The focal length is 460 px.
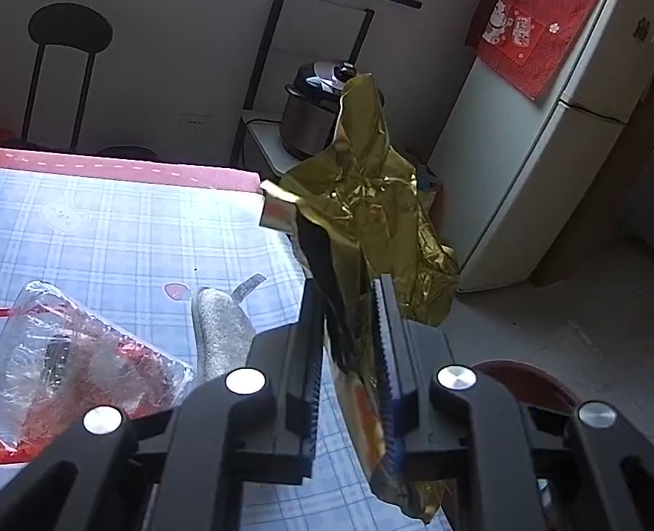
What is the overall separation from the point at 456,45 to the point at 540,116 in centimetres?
52.6

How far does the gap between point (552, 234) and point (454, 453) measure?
1.981m

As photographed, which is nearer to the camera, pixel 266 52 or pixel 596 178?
pixel 266 52

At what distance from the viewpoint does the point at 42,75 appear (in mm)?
1102

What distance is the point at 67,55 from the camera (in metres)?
1.103

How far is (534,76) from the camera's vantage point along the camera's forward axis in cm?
133.0

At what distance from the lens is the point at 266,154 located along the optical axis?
4.331ft

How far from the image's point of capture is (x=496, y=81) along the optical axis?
1.490 meters

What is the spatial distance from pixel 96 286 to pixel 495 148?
1.459 m

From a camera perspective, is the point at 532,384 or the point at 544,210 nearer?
the point at 532,384

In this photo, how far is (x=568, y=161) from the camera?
1.471m

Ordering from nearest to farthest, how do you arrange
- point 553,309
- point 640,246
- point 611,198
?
point 611,198
point 553,309
point 640,246

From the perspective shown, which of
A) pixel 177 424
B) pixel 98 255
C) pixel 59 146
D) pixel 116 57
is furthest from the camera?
pixel 59 146

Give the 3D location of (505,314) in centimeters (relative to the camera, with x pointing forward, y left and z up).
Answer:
(182.6, -73.9, -22.3)

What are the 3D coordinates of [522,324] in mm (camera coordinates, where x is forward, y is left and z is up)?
(1808, -811, -272)

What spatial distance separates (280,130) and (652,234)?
2.789 m

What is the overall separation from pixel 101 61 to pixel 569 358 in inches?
80.56

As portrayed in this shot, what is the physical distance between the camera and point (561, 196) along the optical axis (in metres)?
1.617

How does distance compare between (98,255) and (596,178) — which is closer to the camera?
(98,255)

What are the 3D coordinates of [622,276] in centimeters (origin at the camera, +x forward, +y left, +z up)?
(239.7, -177.9, -14.2)

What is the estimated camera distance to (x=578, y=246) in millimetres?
1954

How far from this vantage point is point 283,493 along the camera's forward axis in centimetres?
34.9

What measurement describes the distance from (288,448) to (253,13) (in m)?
1.459
